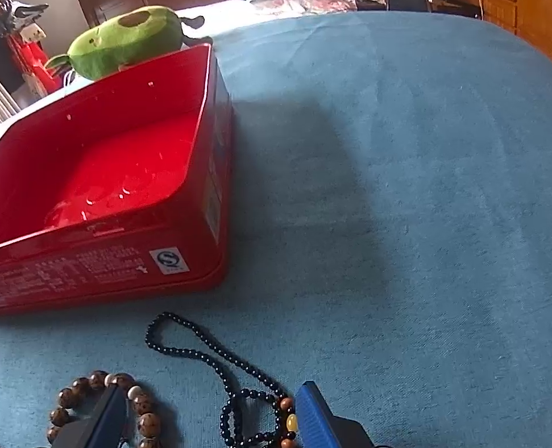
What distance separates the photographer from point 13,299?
18.2cm

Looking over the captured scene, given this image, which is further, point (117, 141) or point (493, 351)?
point (117, 141)

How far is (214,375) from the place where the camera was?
0.153 m

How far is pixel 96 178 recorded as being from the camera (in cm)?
29.5

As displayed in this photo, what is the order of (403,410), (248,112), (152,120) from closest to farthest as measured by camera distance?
1. (403,410)
2. (248,112)
3. (152,120)

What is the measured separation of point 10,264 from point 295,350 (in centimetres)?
16.7

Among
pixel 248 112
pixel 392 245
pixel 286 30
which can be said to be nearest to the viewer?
pixel 392 245

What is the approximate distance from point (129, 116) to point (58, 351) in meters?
0.257

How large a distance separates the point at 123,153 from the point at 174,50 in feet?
0.806

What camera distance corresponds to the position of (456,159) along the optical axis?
0.778 feet

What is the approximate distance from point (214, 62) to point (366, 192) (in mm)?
162

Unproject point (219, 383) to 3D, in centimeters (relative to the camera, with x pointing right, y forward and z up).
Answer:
(-2.5, 15.0, -7.4)

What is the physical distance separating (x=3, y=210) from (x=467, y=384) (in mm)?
405

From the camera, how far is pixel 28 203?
29.7 cm

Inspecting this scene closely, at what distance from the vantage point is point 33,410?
0.145m

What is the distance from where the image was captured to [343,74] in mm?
350

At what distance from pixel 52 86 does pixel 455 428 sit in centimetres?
251.4

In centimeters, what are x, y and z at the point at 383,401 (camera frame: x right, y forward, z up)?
(5.1, 13.5, -7.4)

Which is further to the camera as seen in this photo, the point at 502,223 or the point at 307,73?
the point at 307,73

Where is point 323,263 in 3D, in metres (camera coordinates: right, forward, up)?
(0.026, 0.190, -0.021)

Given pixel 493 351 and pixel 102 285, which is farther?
pixel 102 285

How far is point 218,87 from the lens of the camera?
25.9 centimetres

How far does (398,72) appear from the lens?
345mm
